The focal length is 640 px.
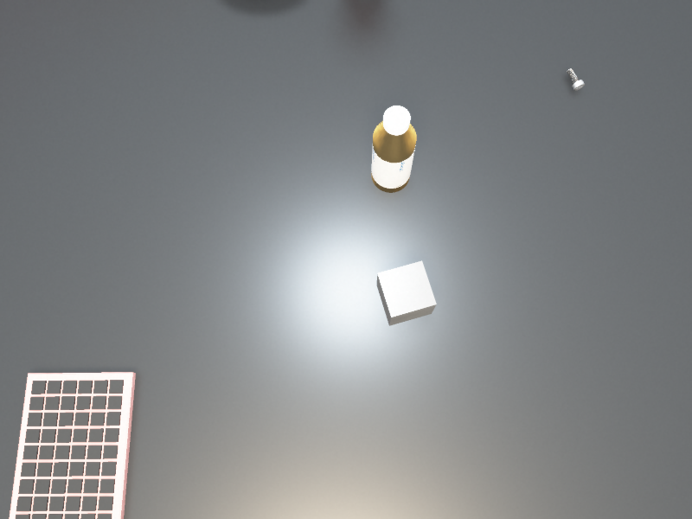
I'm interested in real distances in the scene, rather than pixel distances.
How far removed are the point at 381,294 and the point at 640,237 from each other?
0.349 metres

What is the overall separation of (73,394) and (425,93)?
60.5 centimetres

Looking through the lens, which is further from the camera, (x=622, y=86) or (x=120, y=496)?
(x=622, y=86)

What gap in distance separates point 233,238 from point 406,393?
0.980 feet

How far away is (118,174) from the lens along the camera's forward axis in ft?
2.876

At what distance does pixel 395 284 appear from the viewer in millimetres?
768

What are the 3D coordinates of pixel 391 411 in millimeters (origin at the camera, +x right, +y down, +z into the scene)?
(55, 184, 780)

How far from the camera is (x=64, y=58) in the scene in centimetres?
93.0

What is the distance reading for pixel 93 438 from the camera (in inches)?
30.02

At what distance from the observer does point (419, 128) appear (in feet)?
2.909

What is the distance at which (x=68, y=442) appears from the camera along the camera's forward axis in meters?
0.762

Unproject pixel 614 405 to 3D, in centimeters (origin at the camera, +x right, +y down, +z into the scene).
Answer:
(32.5, 17.6, 77.7)

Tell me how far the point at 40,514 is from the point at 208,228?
1.283ft

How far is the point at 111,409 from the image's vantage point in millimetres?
774

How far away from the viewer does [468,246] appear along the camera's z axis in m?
0.837

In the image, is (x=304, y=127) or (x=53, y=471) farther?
(x=304, y=127)

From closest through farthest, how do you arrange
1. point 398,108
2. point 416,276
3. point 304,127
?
point 398,108, point 416,276, point 304,127

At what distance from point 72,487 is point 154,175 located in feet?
1.329

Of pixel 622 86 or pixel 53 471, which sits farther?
pixel 622 86

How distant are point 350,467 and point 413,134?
1.314 ft

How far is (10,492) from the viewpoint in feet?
2.504

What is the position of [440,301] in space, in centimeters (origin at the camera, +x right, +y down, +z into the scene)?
(12.0, 5.3, 81.7)

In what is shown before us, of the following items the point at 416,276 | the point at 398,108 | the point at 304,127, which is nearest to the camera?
the point at 398,108
